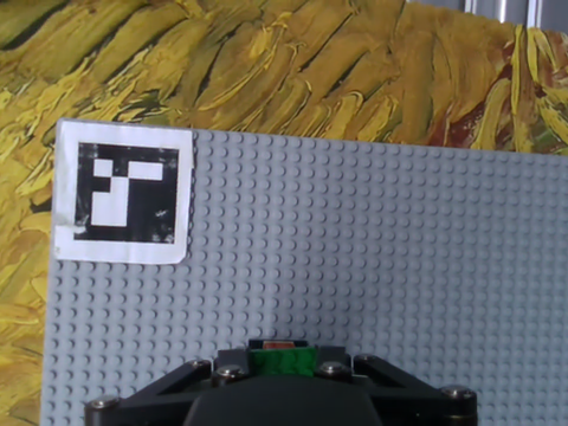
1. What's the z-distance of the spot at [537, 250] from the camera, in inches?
12.1
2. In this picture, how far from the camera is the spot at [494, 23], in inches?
12.0
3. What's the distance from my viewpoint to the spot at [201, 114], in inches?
11.2
